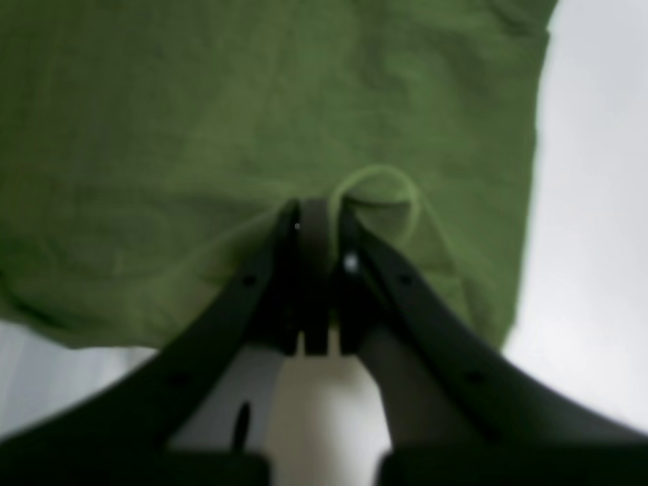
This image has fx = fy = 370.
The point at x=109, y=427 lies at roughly 1.9 inches from the camera.
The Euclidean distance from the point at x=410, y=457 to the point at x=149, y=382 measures 1.6 inches.
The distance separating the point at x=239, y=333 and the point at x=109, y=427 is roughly 0.9 inches.
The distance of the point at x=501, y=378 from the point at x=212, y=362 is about 1.8 inches.
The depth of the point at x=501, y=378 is 2.2 inches.
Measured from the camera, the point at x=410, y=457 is 1.6 inches away.
